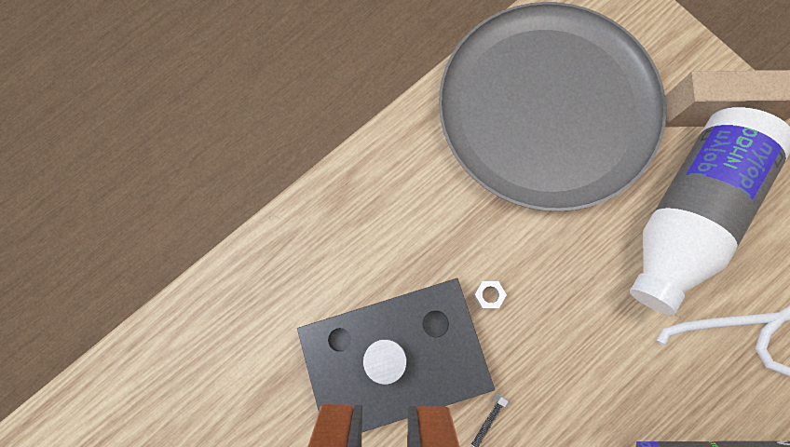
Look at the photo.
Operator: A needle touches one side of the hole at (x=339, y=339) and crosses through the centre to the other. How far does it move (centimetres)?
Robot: Around 1.6 centimeters
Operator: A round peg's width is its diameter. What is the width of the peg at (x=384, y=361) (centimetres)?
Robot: Around 2.9 centimeters
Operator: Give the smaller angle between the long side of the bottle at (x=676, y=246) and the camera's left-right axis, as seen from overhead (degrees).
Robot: Around 56 deg
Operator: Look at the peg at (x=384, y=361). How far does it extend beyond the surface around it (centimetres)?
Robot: Around 1.3 centimeters
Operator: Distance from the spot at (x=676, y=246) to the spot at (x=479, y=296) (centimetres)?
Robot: Around 13.1 centimeters
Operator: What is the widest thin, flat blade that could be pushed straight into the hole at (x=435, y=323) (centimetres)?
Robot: Around 1.9 centimeters
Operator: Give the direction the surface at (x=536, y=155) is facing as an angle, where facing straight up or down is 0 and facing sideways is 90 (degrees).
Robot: Around 0 deg
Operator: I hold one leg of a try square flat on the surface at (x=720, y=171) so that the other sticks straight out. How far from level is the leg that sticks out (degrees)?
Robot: Around 63 deg
